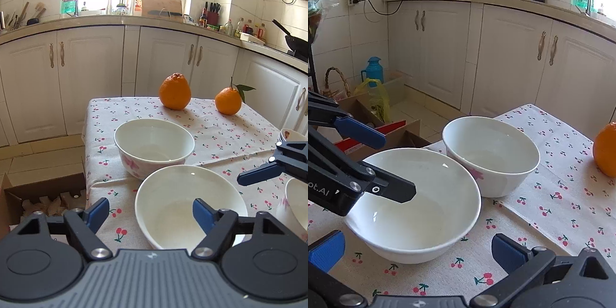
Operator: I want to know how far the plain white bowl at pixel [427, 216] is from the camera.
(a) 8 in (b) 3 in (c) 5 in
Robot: a
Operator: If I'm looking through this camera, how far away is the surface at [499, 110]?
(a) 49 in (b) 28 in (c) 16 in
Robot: a
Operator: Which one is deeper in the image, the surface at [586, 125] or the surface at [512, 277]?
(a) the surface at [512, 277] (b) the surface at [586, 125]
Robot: b
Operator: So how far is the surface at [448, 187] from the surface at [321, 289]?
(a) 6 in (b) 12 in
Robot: a
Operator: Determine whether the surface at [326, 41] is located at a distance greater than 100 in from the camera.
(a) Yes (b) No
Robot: b
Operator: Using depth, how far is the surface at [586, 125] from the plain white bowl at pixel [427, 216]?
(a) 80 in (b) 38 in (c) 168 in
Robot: b
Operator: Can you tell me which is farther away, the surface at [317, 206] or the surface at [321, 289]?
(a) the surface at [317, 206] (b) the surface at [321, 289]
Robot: a
